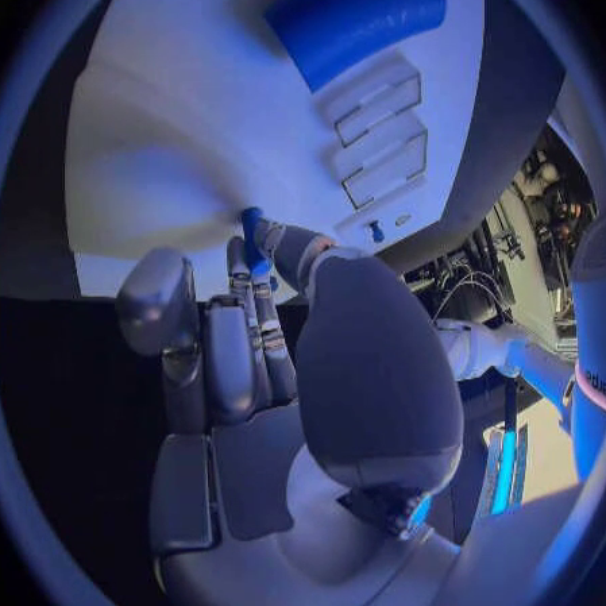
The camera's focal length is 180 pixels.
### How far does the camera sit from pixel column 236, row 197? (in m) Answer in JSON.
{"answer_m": 0.121}

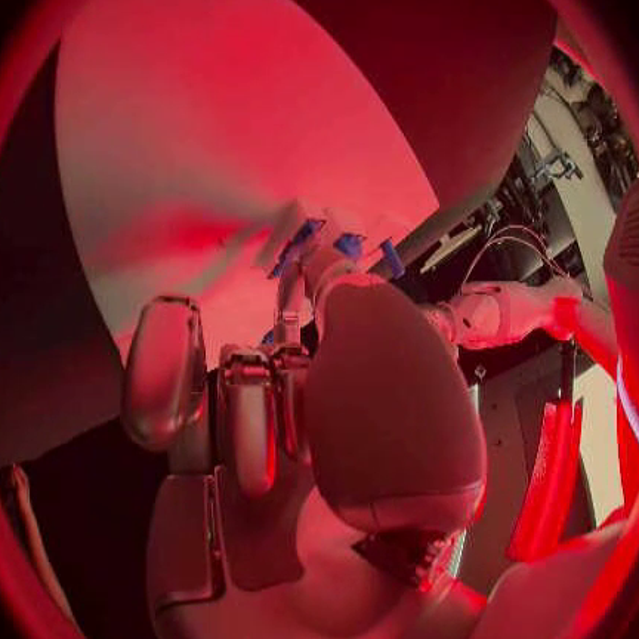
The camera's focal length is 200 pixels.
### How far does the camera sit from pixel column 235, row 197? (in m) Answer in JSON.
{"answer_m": 0.087}

